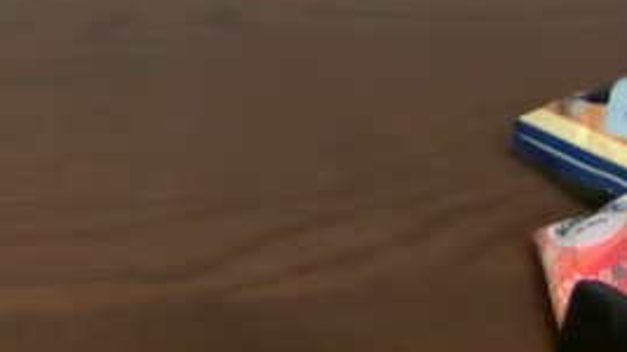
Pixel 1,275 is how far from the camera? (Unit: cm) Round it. About 33 cm.
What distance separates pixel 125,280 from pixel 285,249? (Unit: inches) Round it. Around 3 in, point to point.
